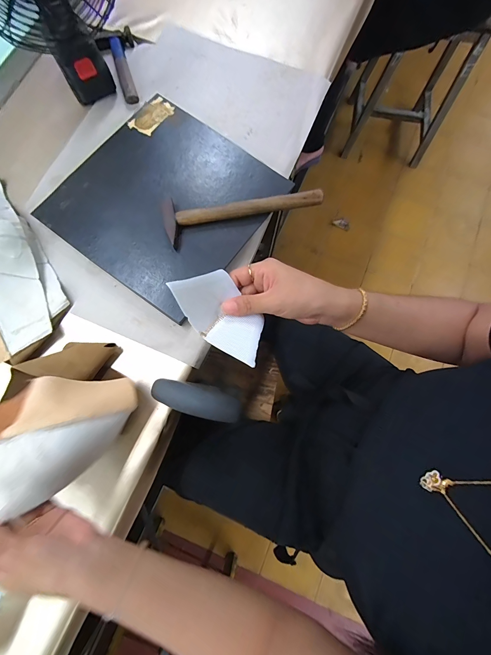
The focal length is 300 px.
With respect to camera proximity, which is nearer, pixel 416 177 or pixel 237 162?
pixel 237 162

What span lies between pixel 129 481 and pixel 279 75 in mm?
722

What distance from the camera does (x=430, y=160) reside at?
1.274 meters

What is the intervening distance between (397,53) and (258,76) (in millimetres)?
745

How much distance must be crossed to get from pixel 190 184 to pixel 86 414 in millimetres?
379

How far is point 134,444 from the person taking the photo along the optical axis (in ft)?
1.418

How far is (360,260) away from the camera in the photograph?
1276 millimetres

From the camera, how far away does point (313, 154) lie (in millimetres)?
1230

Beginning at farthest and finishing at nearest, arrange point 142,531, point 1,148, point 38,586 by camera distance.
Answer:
1. point 142,531
2. point 1,148
3. point 38,586

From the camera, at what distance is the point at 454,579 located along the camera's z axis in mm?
186

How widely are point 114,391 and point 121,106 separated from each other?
512 mm

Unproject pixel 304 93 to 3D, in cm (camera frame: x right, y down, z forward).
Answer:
(10.6, -42.4, 53.4)

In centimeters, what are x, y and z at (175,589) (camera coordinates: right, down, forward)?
(-6.9, 25.7, 29.6)

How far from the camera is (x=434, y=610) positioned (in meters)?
0.181

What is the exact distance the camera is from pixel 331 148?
1.405 meters

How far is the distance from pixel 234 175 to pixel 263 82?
20.5cm

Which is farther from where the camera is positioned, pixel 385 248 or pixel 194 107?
pixel 385 248

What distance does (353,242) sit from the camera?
1280mm

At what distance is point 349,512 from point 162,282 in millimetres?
375

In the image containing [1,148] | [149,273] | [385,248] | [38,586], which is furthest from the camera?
[385,248]

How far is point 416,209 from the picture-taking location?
1.286 m

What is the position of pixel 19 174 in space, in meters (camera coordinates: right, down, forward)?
(-0.398, -0.270, 0.516)

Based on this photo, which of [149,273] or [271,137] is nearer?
[149,273]
